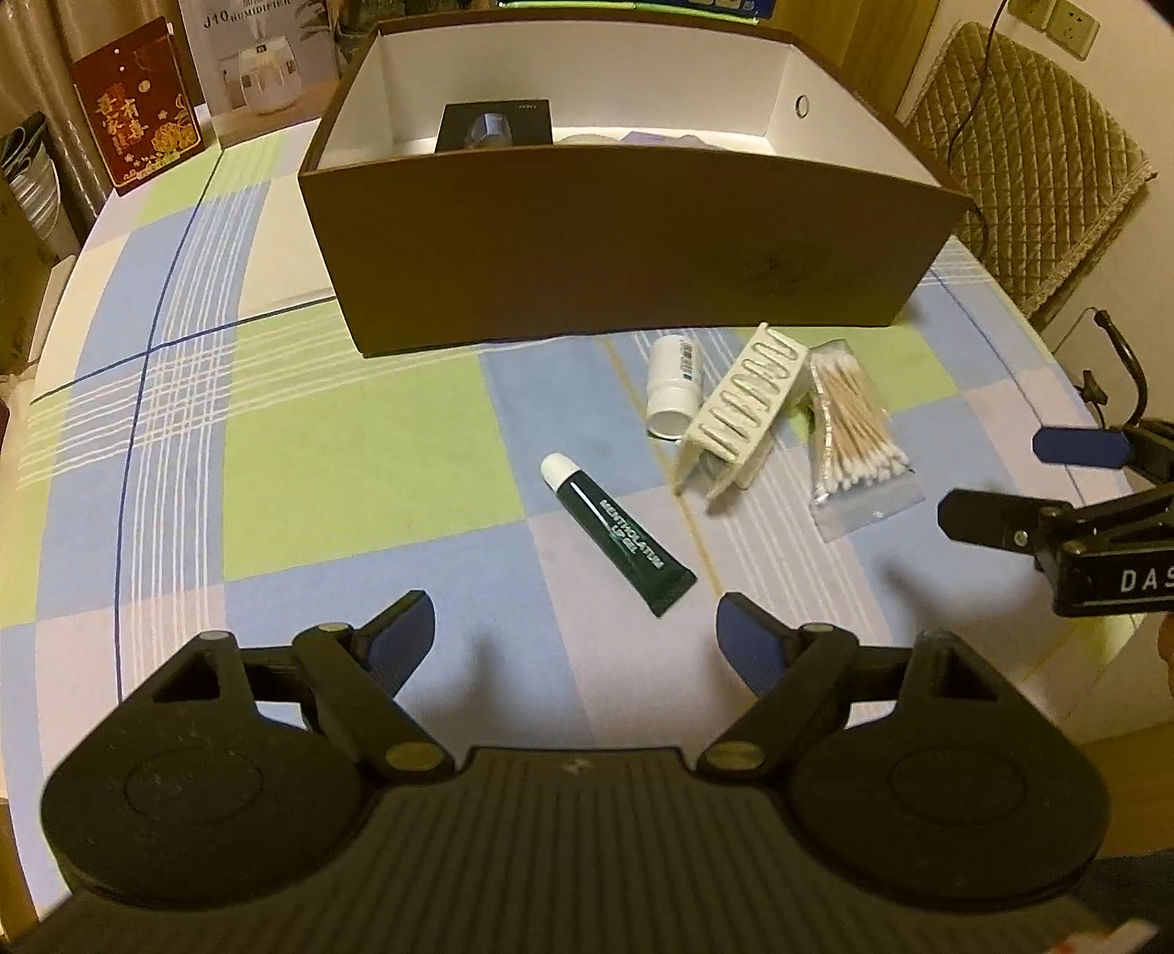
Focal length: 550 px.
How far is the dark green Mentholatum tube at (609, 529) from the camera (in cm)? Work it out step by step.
Physical size ≈ 8.3 cm
Endpoints: (542, 462), (678, 598)
Apparent size = sqrt((678 - 542)^2 + (598 - 462)^2) = 192 px
Distance = focal length * physical size / apparent size = 550 * 8.3 / 192 = 23.8 cm
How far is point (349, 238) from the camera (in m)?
0.208
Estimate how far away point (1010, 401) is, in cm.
29.9
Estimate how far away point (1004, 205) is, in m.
0.597
